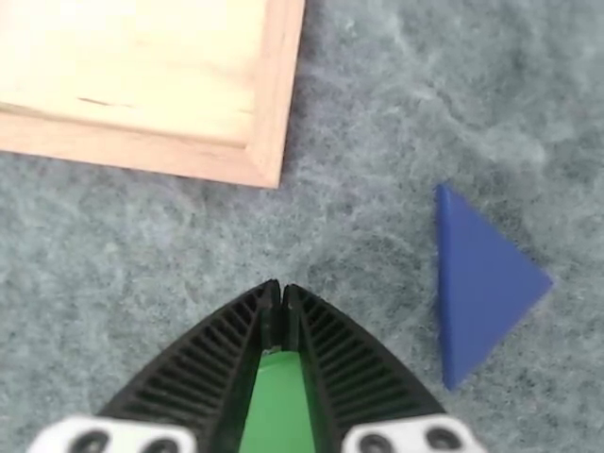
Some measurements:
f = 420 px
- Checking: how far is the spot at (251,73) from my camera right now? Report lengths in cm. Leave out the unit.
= 12.3
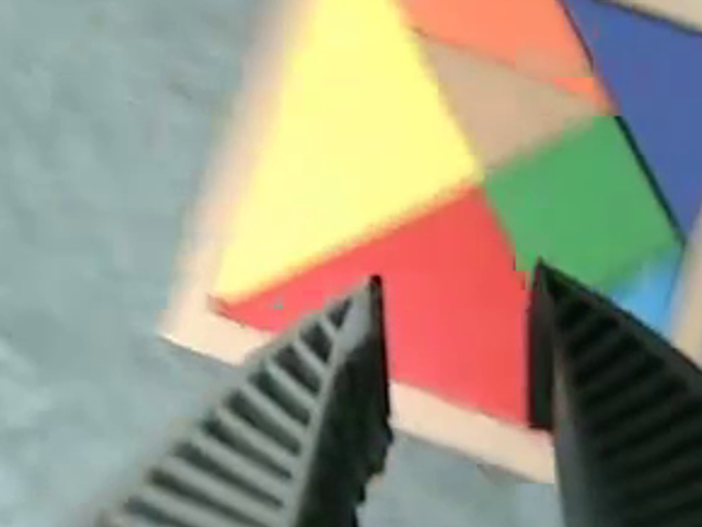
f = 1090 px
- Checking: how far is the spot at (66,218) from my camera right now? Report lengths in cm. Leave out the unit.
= 27.8
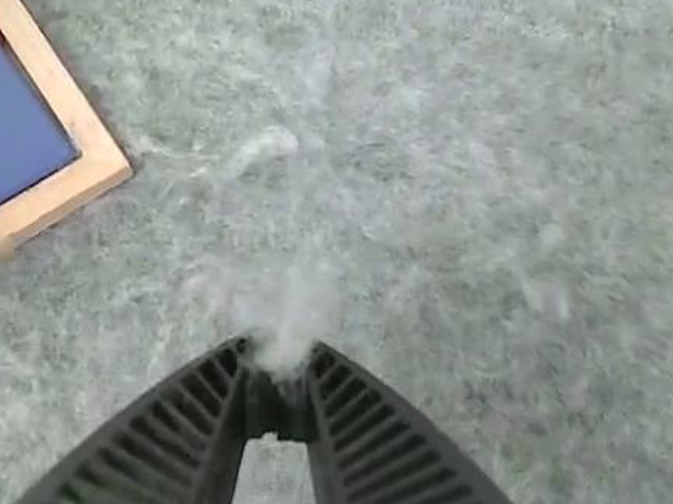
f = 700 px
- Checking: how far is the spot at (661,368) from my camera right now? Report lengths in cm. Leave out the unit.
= 22.3
